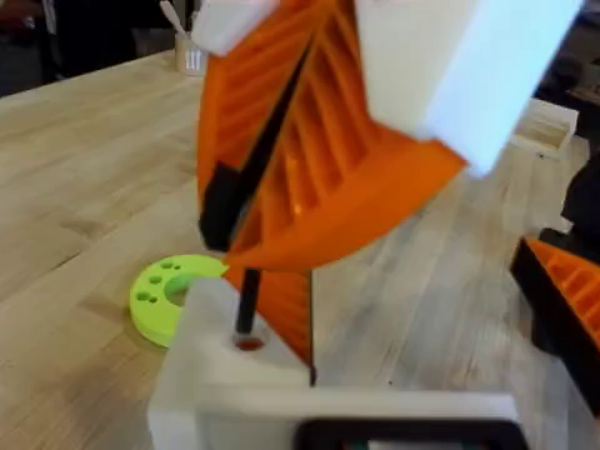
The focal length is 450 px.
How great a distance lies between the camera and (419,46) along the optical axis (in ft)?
0.33

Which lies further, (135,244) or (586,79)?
(586,79)

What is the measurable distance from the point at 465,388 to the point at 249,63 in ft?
0.99

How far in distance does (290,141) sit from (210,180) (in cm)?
3.4

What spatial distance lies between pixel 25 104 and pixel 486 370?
2.087ft

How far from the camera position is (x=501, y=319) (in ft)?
1.36

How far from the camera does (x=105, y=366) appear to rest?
1.039 feet

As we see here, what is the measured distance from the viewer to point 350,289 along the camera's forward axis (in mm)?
417

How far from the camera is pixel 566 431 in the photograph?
0.33 meters

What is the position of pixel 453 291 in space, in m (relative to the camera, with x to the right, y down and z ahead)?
(0.147, 0.064, 0.434)

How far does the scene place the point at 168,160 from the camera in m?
0.55

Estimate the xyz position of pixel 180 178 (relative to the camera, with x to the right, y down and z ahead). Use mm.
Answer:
(-137, -54, 524)

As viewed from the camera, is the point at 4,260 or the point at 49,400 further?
the point at 4,260

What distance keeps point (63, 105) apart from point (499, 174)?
621 mm

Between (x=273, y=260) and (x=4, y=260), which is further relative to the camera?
(x=4, y=260)

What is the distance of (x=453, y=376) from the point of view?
353 mm

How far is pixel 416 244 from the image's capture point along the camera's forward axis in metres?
0.49

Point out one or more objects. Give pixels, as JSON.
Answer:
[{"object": "thin black screw", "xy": [244, 306]}, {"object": "pale holder", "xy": [223, 368]}]
